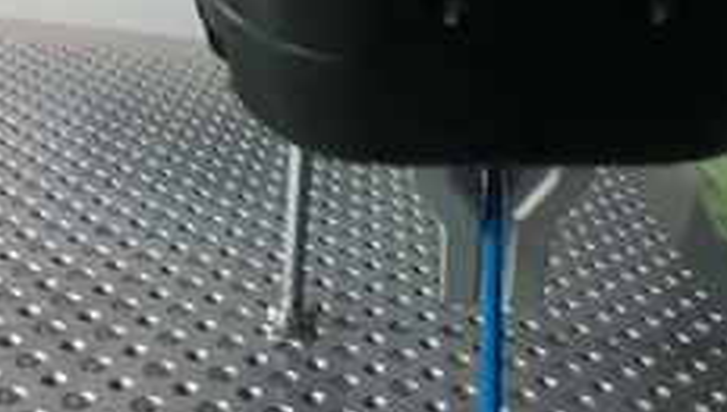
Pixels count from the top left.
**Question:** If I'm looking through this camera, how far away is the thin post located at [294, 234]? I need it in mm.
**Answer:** 334 millimetres

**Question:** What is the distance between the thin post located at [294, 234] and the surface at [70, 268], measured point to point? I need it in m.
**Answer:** 0.10 metres

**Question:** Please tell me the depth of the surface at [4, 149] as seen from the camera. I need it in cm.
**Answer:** 48 centimetres

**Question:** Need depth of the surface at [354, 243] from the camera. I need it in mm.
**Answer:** 416 millimetres

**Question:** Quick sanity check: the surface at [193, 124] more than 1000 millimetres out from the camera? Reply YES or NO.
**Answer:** NO

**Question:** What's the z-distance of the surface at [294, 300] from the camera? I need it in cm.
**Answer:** 34 centimetres

